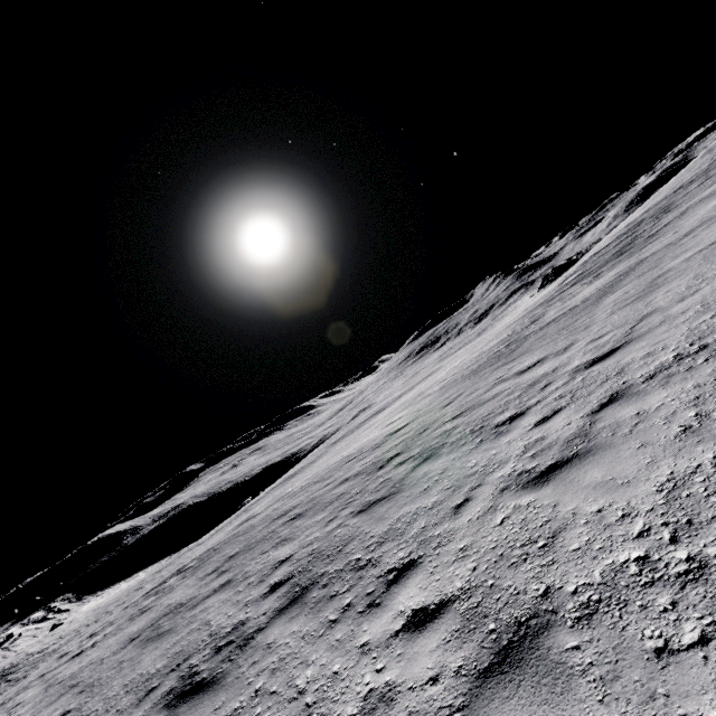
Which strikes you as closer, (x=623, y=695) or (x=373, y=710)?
(x=623, y=695)

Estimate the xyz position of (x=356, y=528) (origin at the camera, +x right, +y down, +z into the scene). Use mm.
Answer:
(-33, 3356, 7043)

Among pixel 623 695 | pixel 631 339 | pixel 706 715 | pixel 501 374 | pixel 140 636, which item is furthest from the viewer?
pixel 501 374

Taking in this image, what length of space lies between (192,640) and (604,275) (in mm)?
21824

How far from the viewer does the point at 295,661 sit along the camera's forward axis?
4.26 metres

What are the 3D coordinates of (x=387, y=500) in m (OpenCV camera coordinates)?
(0.62, 2.97, 7.45)

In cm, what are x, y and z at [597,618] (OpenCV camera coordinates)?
(168, 182, 251)

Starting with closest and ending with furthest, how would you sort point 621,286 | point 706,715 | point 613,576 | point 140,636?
point 706,715
point 613,576
point 140,636
point 621,286

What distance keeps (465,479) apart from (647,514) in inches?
127

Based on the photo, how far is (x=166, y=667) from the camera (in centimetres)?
629

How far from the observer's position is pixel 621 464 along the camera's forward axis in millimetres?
3871

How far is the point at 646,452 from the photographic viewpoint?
380 cm

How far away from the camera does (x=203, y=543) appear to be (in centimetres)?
4662

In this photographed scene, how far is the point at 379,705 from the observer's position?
2992 millimetres

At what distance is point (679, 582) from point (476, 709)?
1.62 m

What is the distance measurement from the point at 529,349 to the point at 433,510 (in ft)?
30.4

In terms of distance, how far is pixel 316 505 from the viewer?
35.1 ft

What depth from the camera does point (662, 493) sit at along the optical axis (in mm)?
3152

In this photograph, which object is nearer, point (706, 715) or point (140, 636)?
point (706, 715)

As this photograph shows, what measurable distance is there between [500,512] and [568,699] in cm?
240

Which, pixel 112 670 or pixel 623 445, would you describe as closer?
pixel 623 445

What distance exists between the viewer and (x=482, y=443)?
7227 millimetres

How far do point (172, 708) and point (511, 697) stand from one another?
503cm
